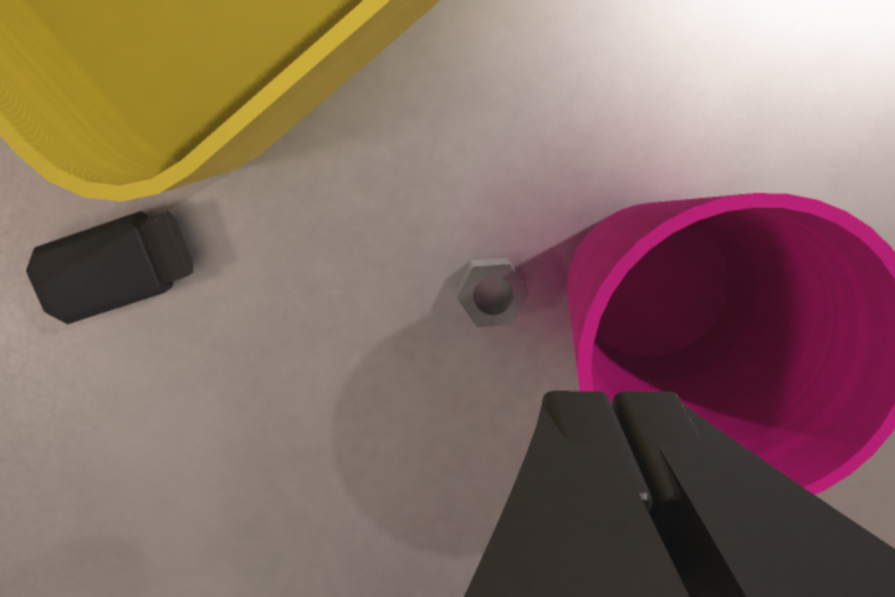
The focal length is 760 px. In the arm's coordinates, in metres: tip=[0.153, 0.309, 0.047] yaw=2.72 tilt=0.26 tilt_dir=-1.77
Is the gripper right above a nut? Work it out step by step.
Nut: at (495, 312)
Spot straight below the gripper: (510, 267)
Error right in the image ≈ -0.003 m
Error up in the image ≈ -0.016 m
Image right, in the arm's axes = (cos(yaw), sin(yaw)) = (cos(2.72), sin(2.72)) = (-0.912, 0.409)
Image up, in the arm's axes = (-sin(yaw), cos(yaw)) = (-0.409, -0.912)
Move = error right × image right + error up × image up = -0.003 × (-0.912, 0.409) + (-0.016) × (-0.409, -0.912) = (0.009, 0.013) m
Target = tip + move = (0.153, 0.309) + (0.009, 0.013) = (0.162, 0.322) m
Length of the move = √(0.009² + 0.013²) = 0.016 m
Lined up (within 0.02 m)? 0.016 < 0.02, so yes
